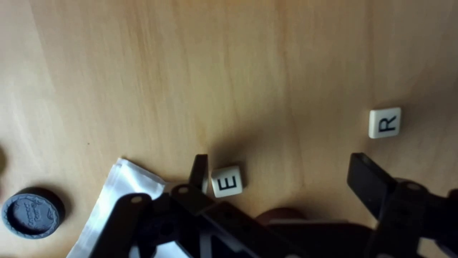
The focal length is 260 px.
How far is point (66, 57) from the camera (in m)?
0.141
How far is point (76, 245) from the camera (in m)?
0.167
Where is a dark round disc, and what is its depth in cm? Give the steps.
Pixel: (34, 209)
Edges: (9, 229), (58, 197)
Size in the image = sqrt((58 - 9)**2 + (229 - 197)**2) = 59 px
Actual size ~ 3.3 cm
Distance = focal length * actual size / size in the image = 260 * 3.3 / 59 = 14.5 cm
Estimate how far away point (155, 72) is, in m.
0.147
